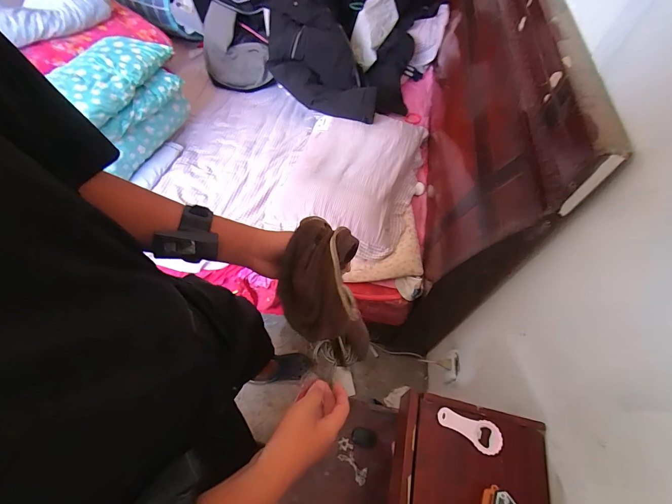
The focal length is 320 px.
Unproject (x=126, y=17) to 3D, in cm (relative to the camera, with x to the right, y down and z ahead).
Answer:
(-86.2, -96.5, 133.4)

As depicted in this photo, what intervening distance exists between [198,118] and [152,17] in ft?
2.084

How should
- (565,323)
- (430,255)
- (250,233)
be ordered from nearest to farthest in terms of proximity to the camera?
1. (250,233)
2. (565,323)
3. (430,255)

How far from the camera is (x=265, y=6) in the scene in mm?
1340

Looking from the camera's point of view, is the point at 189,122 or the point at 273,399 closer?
the point at 273,399

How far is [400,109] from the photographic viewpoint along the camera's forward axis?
1463 mm

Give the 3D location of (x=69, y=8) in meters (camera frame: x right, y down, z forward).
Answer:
(-0.964, -0.880, 1.173)

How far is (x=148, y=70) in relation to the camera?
1043mm

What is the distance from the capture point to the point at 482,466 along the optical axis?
49.9cm

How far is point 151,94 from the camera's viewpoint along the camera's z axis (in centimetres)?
106.2

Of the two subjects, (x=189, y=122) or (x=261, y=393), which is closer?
(x=261, y=393)

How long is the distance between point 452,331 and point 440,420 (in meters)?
0.518

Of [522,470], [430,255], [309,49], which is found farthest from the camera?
[309,49]

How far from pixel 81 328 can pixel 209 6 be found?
5.008 feet

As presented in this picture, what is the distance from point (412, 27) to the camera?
1490mm

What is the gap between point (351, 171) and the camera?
3.511 ft

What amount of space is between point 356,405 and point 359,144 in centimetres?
86.1

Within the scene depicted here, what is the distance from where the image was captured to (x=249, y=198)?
3.618ft

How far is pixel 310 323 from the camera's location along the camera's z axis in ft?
1.400

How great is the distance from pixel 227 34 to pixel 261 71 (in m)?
0.232

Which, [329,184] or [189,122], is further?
[189,122]

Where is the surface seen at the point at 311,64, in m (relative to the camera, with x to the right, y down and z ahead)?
(-0.102, -0.768, 1.327)

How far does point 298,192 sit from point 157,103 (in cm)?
55.6
